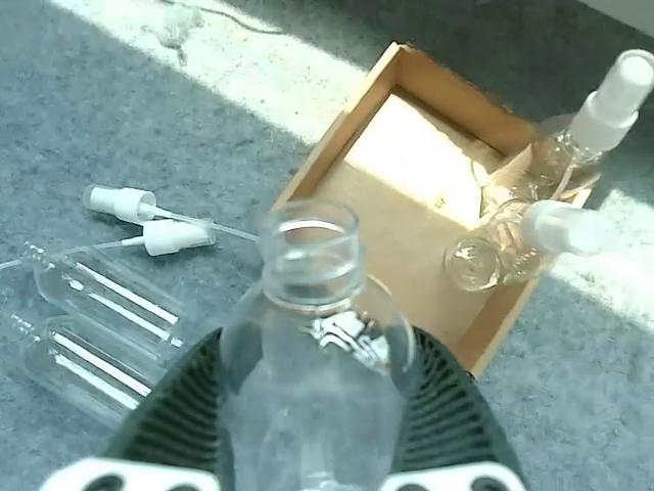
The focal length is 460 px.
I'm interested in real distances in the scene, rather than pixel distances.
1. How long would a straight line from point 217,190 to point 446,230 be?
6.3 inches.
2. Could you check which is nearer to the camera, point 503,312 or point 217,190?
Point 503,312.
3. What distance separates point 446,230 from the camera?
12.5 inches.
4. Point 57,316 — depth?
11.7 inches.
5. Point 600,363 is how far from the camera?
12.0 inches.
